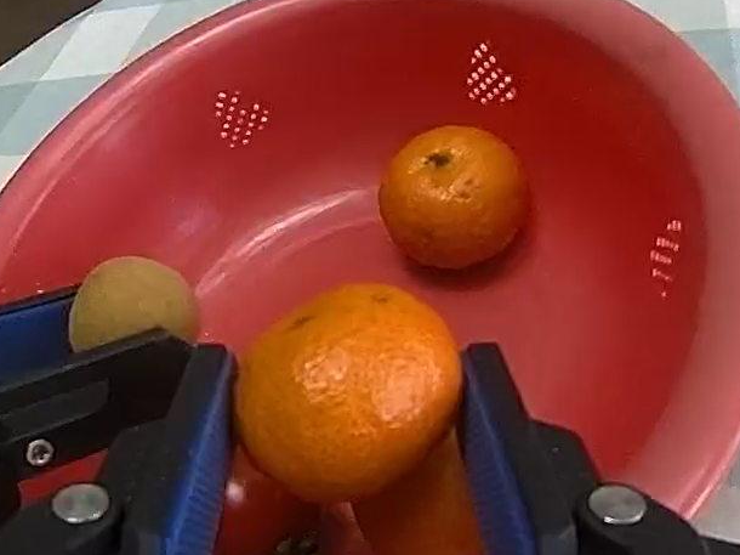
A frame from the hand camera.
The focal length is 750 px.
Prompt: Would turning the camera left reduce the error in centring the bowl at pixel (235,152)?
Response: Yes.

Prompt: Which half of the photo should I crop off to keep the part of the bowl at pixel (235,152), left or right?
Response: Right.

